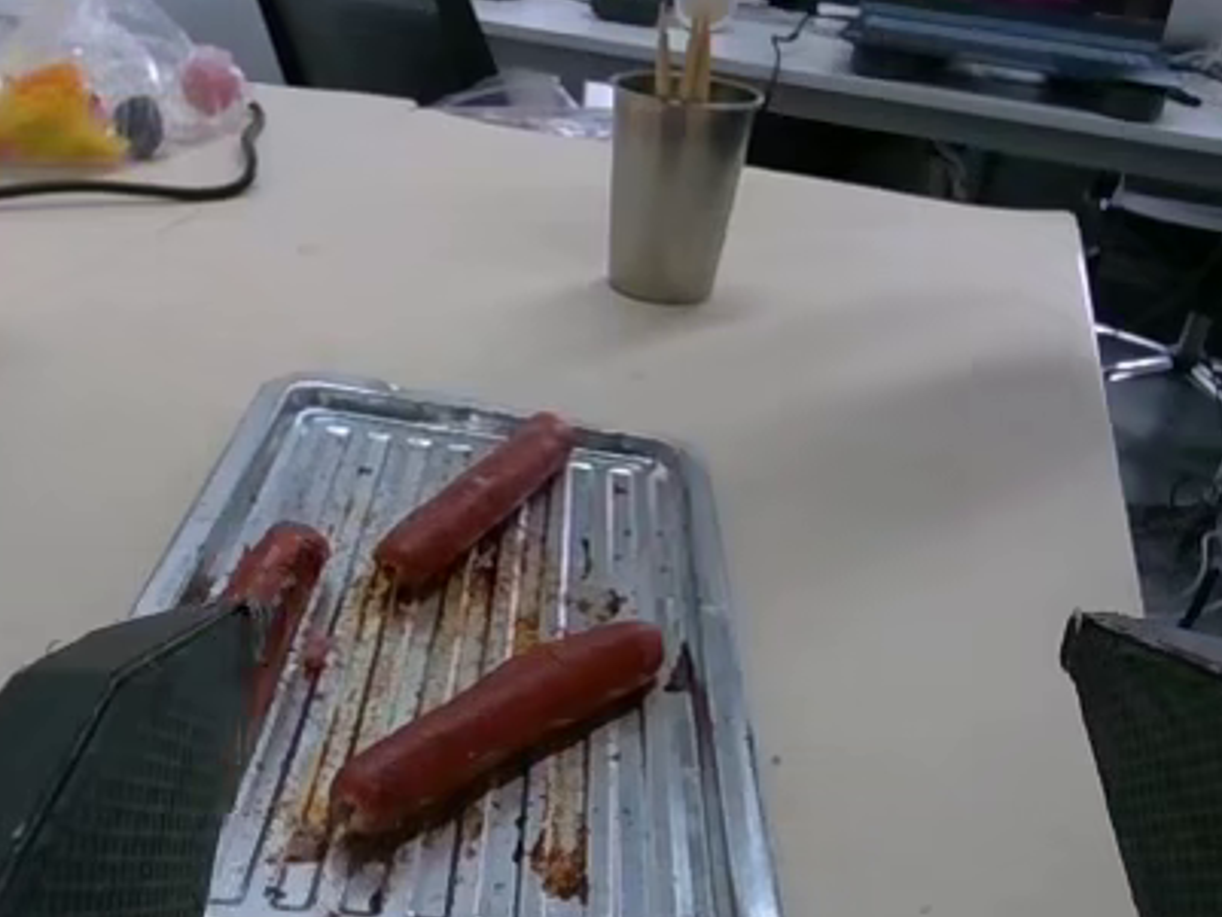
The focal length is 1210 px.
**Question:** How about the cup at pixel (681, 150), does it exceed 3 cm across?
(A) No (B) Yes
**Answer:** B

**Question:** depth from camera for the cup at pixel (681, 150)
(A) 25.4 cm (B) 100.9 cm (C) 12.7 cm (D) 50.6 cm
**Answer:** D

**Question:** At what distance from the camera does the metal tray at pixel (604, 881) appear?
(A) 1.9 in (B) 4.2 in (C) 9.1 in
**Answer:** C

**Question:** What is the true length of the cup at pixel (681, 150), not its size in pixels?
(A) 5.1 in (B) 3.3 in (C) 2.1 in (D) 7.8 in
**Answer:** B

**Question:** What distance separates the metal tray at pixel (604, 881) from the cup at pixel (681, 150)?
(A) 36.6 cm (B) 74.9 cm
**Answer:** A

